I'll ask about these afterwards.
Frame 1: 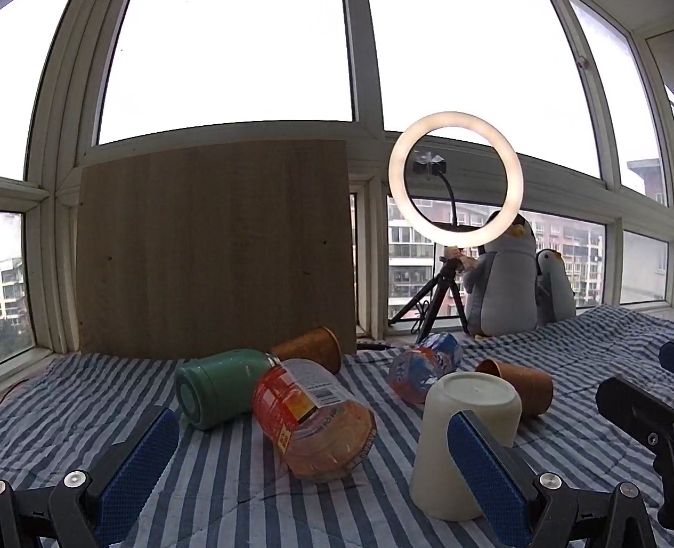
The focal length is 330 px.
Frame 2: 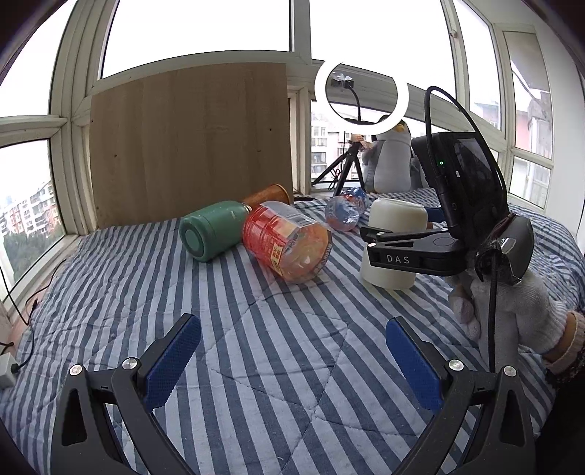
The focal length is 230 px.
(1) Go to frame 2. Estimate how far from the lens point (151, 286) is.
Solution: Roughly 0.266 metres
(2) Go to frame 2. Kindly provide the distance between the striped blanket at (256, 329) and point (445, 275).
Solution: Roughly 0.177 metres
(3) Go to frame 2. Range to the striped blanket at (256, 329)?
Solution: Roughly 0.212 metres
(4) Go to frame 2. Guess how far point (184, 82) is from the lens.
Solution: Roughly 0.401 metres
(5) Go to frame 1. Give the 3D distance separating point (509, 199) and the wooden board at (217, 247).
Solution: Roughly 0.533 metres
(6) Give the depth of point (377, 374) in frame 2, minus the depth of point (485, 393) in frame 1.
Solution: -0.038 metres
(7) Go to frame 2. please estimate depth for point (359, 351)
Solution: Roughly 0.185 metres
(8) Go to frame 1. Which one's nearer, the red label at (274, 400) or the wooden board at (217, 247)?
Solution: The red label
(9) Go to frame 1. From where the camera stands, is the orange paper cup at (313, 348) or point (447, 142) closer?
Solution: The orange paper cup at (313, 348)
